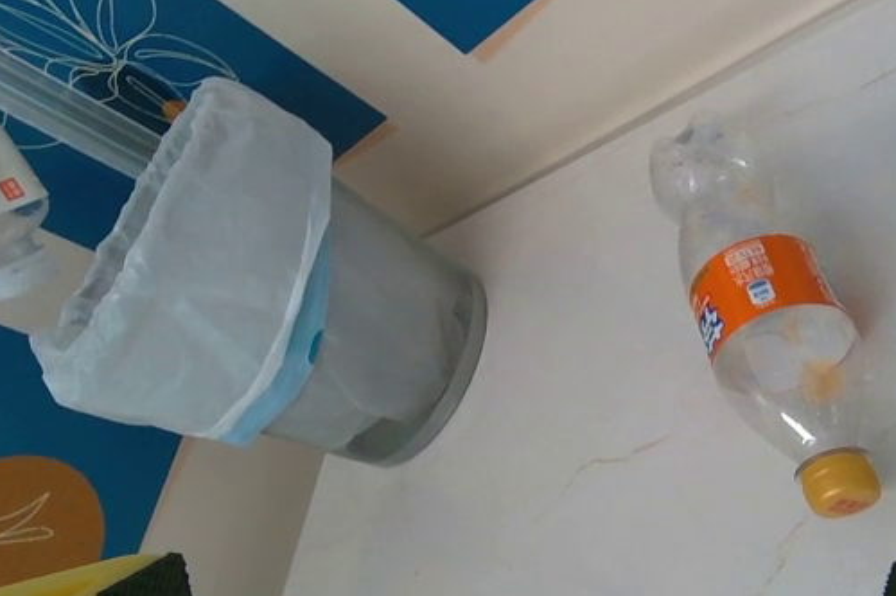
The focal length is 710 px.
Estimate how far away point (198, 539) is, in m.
0.75
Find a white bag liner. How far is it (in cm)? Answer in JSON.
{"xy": [173, 336], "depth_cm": 46.8}
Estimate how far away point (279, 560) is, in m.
0.77
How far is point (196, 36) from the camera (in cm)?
63.1
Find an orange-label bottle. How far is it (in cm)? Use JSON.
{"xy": [767, 273], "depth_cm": 33.8}
